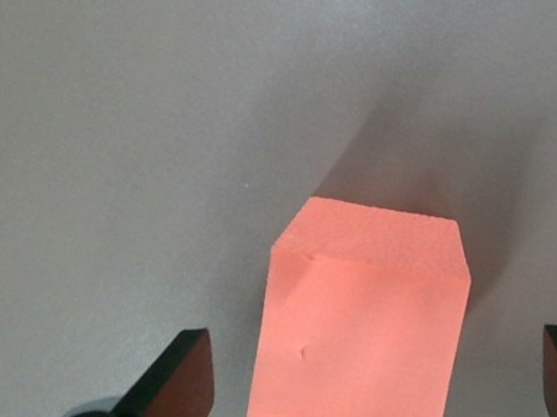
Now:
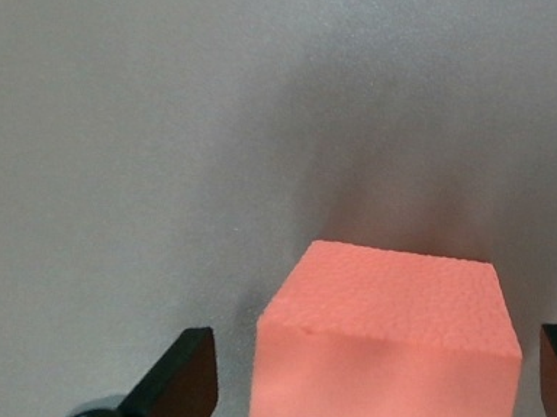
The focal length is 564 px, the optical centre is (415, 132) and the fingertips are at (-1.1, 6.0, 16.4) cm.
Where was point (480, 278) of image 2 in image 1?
[445, 230]
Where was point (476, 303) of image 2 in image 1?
[440, 245]
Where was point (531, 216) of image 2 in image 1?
[489, 183]
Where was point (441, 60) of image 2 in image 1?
[421, 52]
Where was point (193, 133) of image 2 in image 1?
[213, 105]
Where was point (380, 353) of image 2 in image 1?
[363, 276]
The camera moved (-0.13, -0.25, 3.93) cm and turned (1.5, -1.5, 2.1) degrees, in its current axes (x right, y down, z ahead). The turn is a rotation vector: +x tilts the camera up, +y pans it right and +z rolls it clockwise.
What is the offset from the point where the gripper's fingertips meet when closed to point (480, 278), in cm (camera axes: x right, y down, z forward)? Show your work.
Match in image 1: (445, 230)
Lens distortion: small
Without the rotation = (445, 230) rotated by (-1.5, 1.5, -2.1) degrees = (464, 244)
Shift in y = 244 - 278 = -34 px
Pixels from centre = 244 - 132 = 112 px
Depth = (focal length × move down - pixels from centre × move ahead) / shift = (564 × (-0.25) - 112 × 3.93) / (-34) = (-141 - 440.16) / (-34) = -581.16 / (-34) = 17.1 cm
Right of the camera = (x - centre x) × depth / focal length = (480 - 415) × 17.1 / 564 = 2.0 cm
Down from the camera = (y - centre y) × depth / focal length = (278 - 132) × 17.1 / 564 = 4.4 cm
Offset = (right, down, depth) - fingertips = (2.0, 4.4, 17.1) - (-1.1, 6.0, 16.4) = (3.1, -1.6, 0.7) cm
If I closed now, would that point be between the fingertips? maybe
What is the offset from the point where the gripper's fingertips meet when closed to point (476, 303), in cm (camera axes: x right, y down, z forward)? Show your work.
Match in image 1: (440, 245)
Lens distortion: small
Without the rotation = (440, 245) rotated by (-1.5, 1.5, -2.1) degrees = (459, 259)
Shift in y = 259 - 303 = -44 px
Pixels from centre = 259 - 132 = 127 px
Depth = (focal length × move down - pixels from centre × move ahead) / shift = (564 × (-0.25) - 127 × 3.93) / (-44) = (-141 - 499.11) / (-44) = -640.11 / (-44) = 14.5 cm
Right of the camera = (x - centre x) × depth / focal length = (476 - 415) × 14.5 / 564 = 1.6 cm
Down from the camera = (y - centre y) × depth / focal length = (303 - 132) × 14.5 / 564 = 4.4 cm
Offset = (right, down, depth) - fingertips = (1.6, 4.4, 14.5) - (-1.1, 6.0, 16.4) = (2.7, -1.6, -1.9) cm
If I closed now, would that point be between the fingertips? maybe
